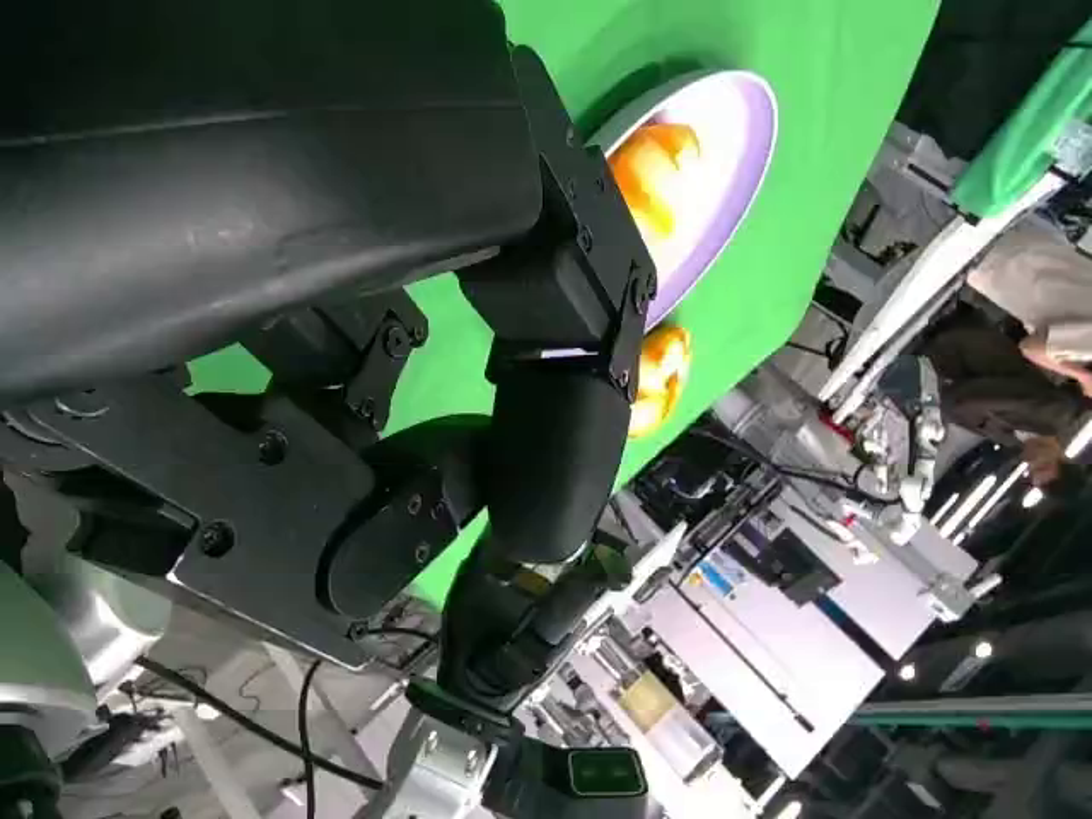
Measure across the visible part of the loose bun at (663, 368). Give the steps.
True size ≈ 9.5 cm
Edge pixels: (654, 432), (670, 324)
Apparent size = √((670 − 654)² + (432 − 324)²) = 109 px
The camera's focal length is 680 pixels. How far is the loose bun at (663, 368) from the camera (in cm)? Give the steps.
Distance = focal length × true size / apparent size = 680 × 9.5 / 109 = 59.3 cm
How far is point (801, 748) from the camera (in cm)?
438.5
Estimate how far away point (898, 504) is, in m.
3.52
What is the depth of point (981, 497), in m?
4.45
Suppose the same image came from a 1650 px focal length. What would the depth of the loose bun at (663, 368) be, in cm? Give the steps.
Distance = focal length × true size / apparent size = 1650 × 9.5 / 109 = 143.8 cm
